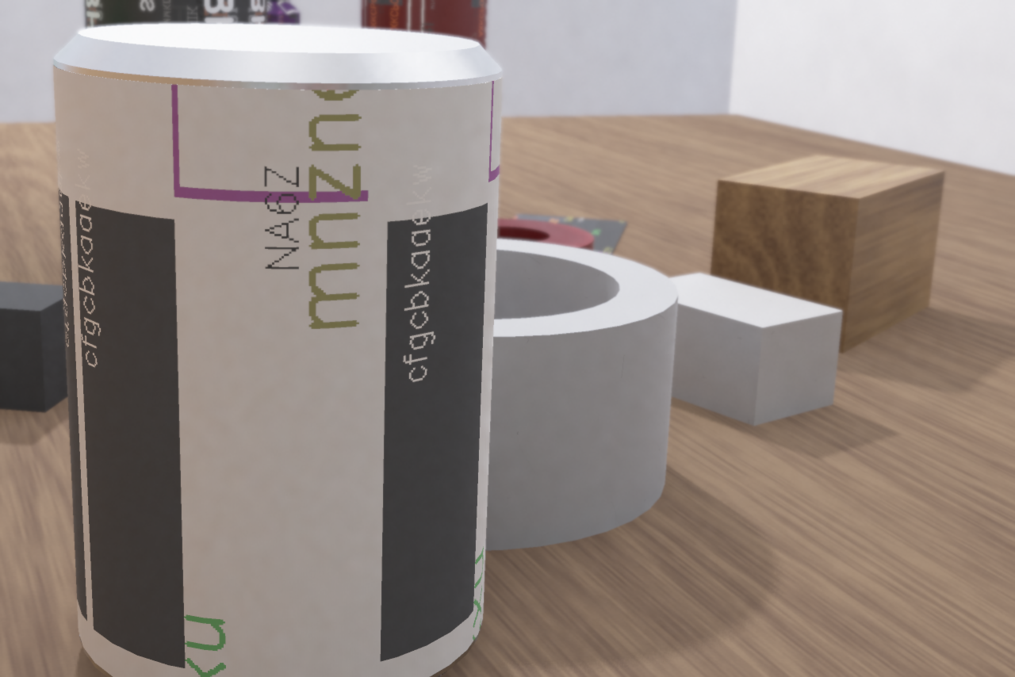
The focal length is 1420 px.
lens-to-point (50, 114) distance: 271.7 cm
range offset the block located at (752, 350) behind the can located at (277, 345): 17.8 cm
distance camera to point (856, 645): 27.2 cm
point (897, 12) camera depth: 98.5 cm
